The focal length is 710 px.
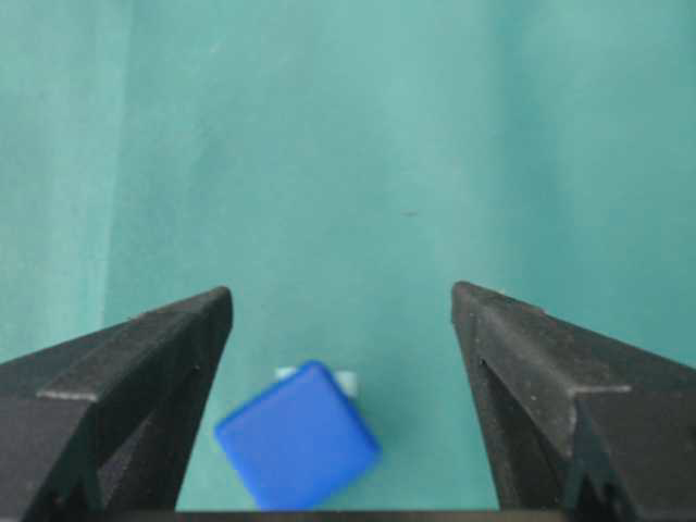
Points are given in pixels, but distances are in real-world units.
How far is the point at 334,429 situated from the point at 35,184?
0.513 feet

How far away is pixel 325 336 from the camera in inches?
10.50

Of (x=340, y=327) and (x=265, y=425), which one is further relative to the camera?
(x=340, y=327)

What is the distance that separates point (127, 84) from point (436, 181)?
0.431ft

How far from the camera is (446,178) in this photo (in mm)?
279

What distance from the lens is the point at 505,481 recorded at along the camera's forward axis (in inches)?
4.78

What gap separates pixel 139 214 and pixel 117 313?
0.130 ft

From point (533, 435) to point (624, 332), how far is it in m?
0.161

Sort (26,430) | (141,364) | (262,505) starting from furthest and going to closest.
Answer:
(262,505) → (141,364) → (26,430)

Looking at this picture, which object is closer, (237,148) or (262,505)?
(262,505)

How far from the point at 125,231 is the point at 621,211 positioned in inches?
7.63

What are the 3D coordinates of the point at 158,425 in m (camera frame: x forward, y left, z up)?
(0.126, 0.033, -0.027)

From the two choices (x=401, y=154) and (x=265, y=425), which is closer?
(x=265, y=425)

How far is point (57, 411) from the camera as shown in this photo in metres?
0.085

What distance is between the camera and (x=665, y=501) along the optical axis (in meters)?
0.078

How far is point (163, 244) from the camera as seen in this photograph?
0.275 metres

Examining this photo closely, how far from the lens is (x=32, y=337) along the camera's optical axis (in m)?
0.269

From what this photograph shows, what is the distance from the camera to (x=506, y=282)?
270 mm

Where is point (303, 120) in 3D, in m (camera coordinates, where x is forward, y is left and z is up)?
(0.284, 0.015, 0.061)

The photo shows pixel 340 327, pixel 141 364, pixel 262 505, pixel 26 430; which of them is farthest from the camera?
pixel 340 327

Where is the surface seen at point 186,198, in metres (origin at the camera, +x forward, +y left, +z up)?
(0.278, 0.061, 0.029)

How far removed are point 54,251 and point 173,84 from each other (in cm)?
8.2

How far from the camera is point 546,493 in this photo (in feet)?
0.380
